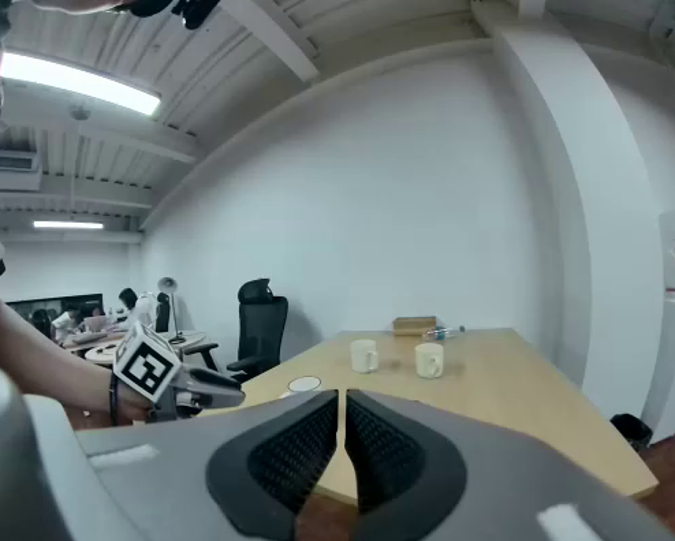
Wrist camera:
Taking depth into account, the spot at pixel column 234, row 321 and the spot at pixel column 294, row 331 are 0.74 meters apart.
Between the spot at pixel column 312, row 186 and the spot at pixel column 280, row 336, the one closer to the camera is the spot at pixel column 280, row 336.
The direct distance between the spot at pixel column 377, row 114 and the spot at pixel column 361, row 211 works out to 0.69 meters.
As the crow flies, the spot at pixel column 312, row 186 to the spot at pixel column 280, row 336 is 1.05 meters.
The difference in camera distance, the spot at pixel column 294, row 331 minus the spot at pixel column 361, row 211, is 0.23 meters.
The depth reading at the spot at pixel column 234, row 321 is 1.82 meters.
